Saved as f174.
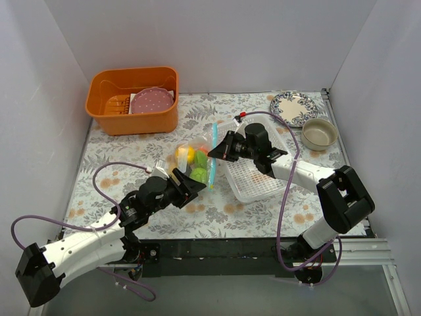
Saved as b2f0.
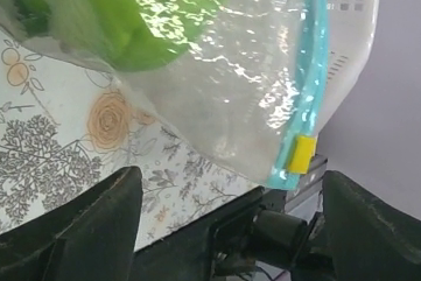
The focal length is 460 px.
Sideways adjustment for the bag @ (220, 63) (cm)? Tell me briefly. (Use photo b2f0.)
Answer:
Around 0.3 cm to the left.
